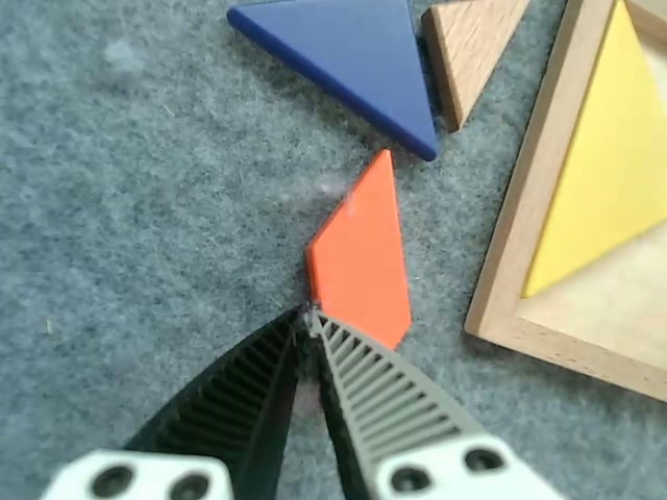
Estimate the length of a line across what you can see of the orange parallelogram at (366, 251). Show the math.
Real size: about 2.6 cm
Edge pixels: (305, 259), (402, 247)
Size in the image = sqrt((402 - 305)^2 + (259 - 247)^2) = 98 px
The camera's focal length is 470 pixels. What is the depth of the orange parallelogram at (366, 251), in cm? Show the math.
Distance from the camera = focal length * real size / size in the image = 470 * 2.6 / 98 = 12.5 cm
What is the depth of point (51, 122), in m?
0.11
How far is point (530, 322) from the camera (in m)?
0.14
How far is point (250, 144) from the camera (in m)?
0.12
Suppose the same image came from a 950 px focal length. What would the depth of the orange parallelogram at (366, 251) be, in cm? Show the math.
Distance from the camera = focal length * real size / size in the image = 950 * 2.6 / 98 = 25.2 cm
